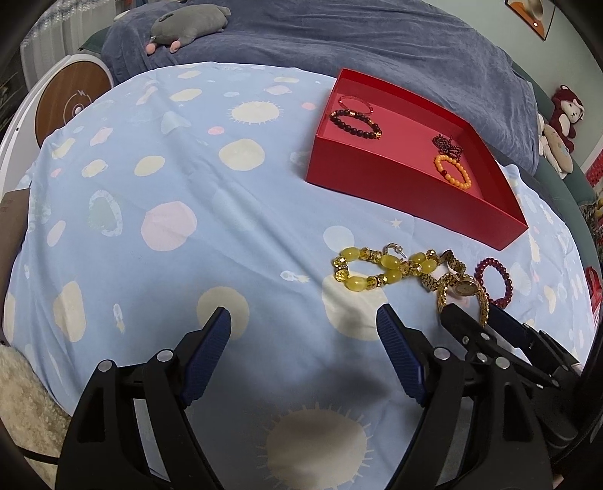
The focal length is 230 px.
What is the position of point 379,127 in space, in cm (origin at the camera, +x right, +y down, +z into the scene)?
(10.6, -16.1, 27.6)

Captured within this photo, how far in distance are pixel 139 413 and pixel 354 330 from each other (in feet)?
0.49

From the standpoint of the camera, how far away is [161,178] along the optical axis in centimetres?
17.5

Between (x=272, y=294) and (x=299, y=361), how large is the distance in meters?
0.04

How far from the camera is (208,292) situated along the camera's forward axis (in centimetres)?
13.4

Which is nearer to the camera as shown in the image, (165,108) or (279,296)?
(279,296)

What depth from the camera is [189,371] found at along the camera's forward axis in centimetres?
6.5

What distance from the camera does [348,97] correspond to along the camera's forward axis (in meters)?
0.31

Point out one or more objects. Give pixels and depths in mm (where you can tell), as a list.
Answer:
- grey plush toy [188, 24]
- red tray [396, 184]: 171 mm
- light blue spotted cloth [169, 226]: 153 mm
- gold watch [464, 288]: 154 mm
- yellow bead bracelet [381, 268]
- dark red bead bracelet [496, 277]

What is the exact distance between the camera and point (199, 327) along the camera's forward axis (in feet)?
0.40

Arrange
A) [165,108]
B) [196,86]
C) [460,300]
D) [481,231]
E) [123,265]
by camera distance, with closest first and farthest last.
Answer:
[123,265] < [460,300] < [481,231] < [165,108] < [196,86]

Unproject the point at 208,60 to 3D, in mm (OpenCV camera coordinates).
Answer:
(-354, -698, 619)

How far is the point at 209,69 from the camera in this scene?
0.34m

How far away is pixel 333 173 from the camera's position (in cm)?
17.9

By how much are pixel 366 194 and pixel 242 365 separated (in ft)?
0.52

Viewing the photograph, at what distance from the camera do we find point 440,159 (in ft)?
0.86

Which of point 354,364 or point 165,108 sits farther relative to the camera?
point 165,108
